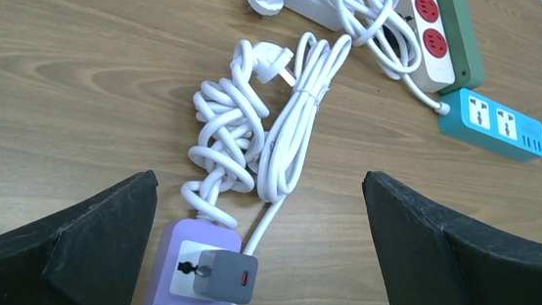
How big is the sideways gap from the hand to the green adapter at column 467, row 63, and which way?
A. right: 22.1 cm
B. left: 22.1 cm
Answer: A
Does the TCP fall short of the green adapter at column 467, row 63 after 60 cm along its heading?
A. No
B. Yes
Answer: A
